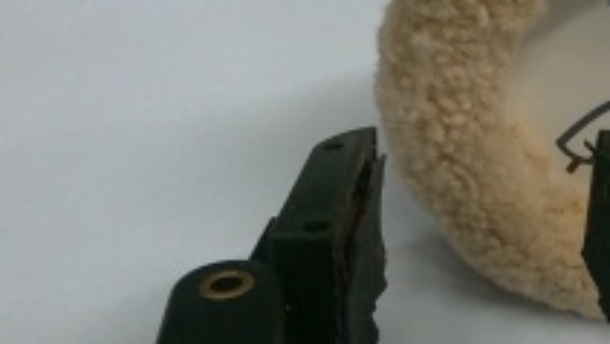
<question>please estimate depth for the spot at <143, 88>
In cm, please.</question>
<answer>20.8 centimetres</answer>
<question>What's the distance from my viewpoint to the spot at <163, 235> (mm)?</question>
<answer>175 millimetres</answer>
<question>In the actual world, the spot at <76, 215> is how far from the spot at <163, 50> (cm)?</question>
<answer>6.5 centimetres</answer>
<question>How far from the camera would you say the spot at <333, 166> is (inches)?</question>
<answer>3.7 inches</answer>
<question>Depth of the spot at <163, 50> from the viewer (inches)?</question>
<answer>8.6 inches</answer>
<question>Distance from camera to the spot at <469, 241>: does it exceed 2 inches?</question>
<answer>Yes</answer>
